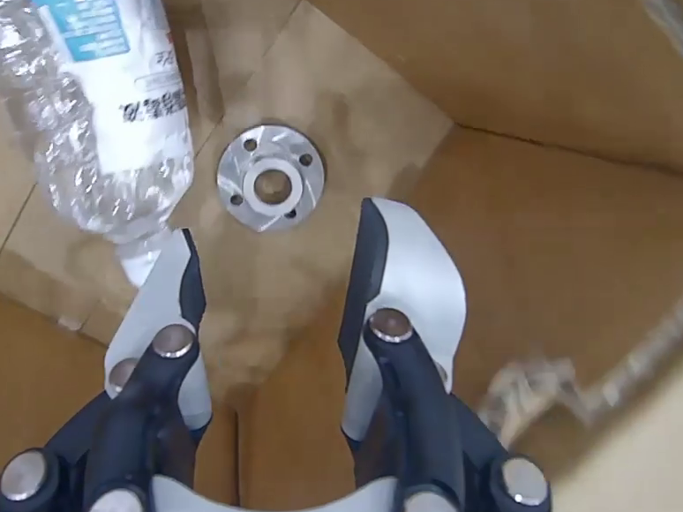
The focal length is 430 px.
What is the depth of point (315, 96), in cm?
22.5
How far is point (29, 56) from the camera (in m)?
0.166
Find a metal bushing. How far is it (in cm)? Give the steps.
Location: (270, 172)
Edges: (233, 215), (309, 139)
Span in the image = sqrt((309 - 233)**2 + (215 - 139)**2) = 107 px
Physical span ~ 5.9 cm
Distance = focal length * physical span / span in the image = 430 * 5.9 / 107 = 23.7 cm
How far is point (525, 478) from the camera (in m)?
0.073
